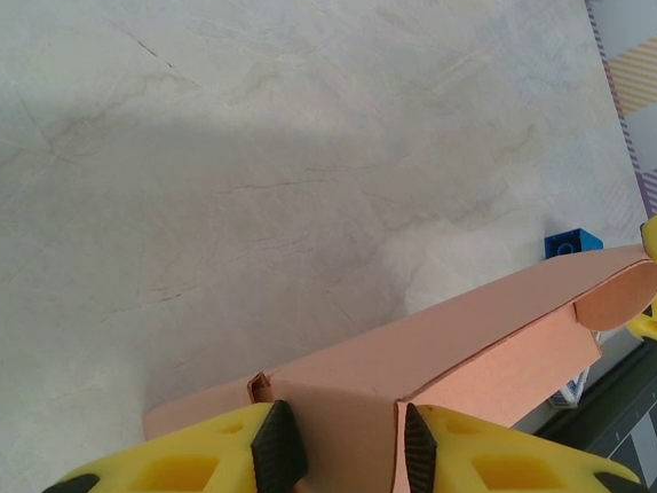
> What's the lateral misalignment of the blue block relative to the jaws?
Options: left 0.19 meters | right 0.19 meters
right 0.19 meters
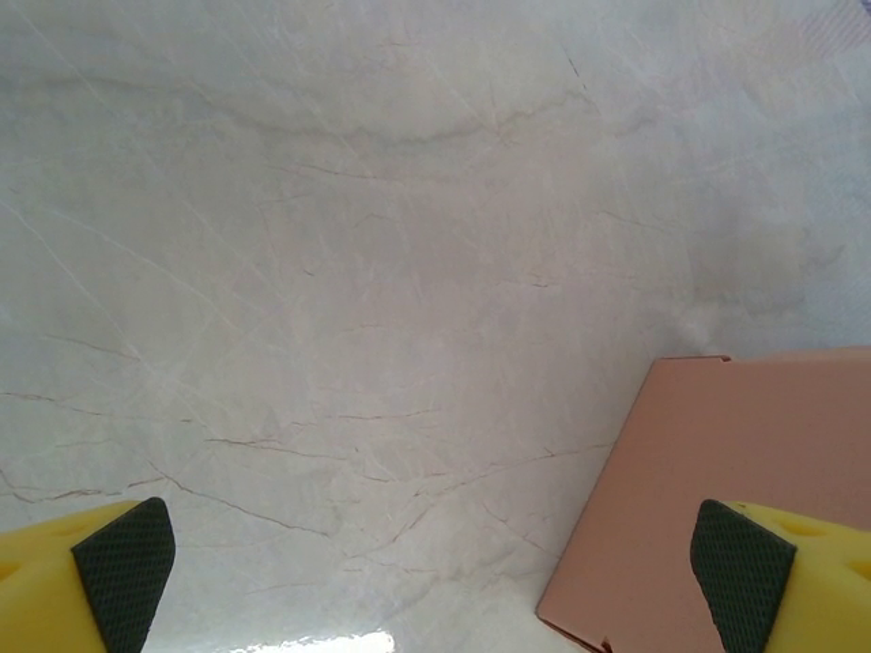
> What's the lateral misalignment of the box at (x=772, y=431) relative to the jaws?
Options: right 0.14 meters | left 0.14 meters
right 0.14 meters
